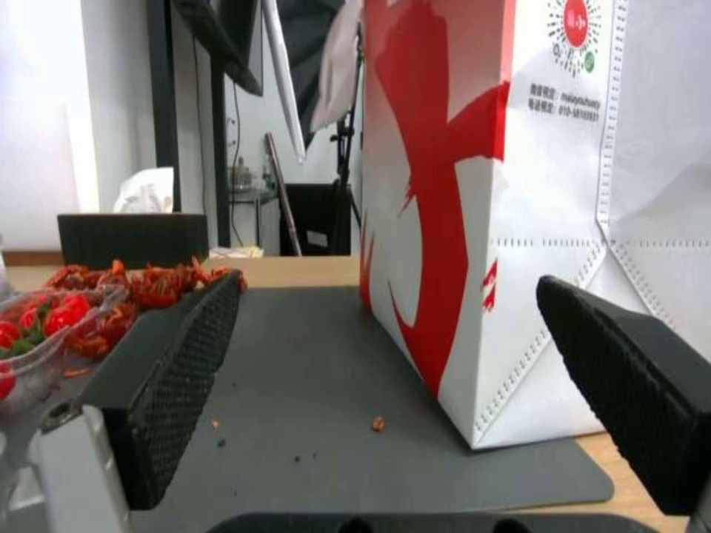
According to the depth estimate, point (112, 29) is 29.8in from the camera.
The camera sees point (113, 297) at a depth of 15.0in.
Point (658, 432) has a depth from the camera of 3.0in.
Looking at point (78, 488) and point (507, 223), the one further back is point (507, 223).
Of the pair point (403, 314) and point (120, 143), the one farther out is point (120, 143).
